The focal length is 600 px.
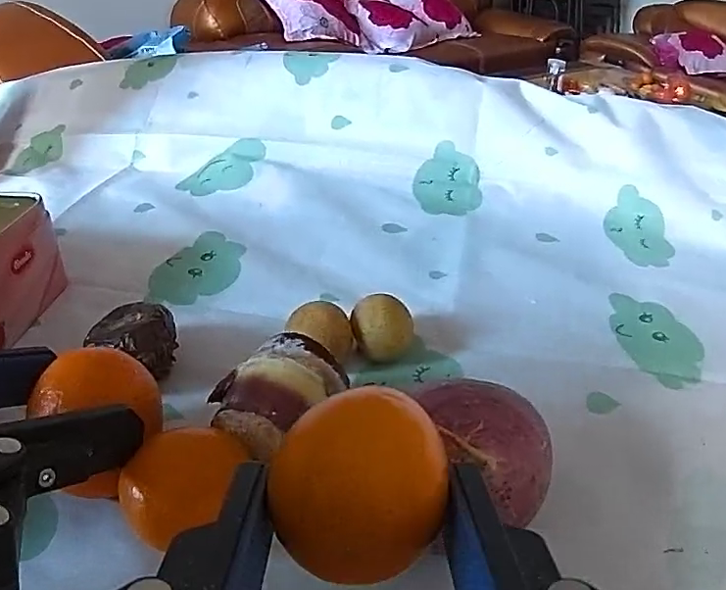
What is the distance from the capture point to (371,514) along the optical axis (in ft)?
0.328

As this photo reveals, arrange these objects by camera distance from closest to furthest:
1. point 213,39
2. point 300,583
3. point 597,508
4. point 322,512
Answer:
point 322,512
point 300,583
point 597,508
point 213,39

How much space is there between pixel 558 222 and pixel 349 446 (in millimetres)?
275

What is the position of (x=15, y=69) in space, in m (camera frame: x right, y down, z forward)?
(-0.783, -0.523, 1.132)

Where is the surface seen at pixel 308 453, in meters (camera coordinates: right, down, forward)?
(-0.010, 0.028, 0.105)

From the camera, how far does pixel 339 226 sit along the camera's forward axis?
0.327 m

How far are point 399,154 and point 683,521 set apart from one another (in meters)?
0.288

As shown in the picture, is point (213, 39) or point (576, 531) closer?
point (576, 531)

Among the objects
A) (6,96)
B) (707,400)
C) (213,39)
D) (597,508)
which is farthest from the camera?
(213,39)

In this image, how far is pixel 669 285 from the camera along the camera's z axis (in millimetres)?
289

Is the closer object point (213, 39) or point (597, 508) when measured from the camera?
point (597, 508)

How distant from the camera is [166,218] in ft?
1.102

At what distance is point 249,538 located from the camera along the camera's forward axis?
90mm

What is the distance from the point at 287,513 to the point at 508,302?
18.9 cm

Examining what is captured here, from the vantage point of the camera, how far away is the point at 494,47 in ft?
9.231

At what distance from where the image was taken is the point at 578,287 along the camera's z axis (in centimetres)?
28.0

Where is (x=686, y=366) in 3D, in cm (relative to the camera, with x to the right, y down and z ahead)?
(14.0, 2.9, 23.2)

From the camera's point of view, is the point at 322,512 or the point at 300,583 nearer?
the point at 322,512

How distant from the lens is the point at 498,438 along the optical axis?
5.64 inches

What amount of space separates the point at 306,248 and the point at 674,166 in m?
0.239

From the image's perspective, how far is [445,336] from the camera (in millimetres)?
250

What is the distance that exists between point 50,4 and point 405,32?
1581mm

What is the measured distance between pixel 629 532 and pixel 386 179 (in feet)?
0.876
